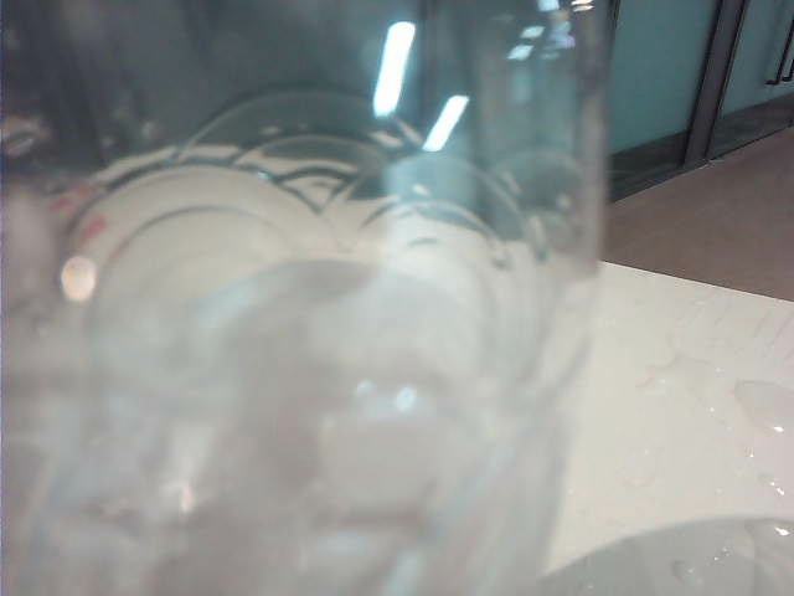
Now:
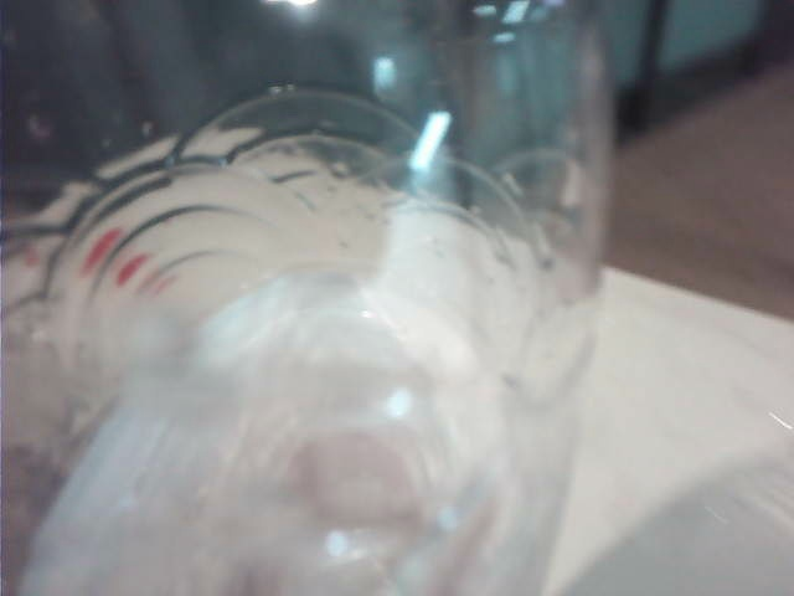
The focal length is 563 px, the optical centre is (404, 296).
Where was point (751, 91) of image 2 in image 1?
[676, 176]
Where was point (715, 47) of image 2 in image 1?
[642, 135]
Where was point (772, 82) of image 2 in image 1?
[695, 169]
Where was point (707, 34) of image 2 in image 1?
[635, 123]
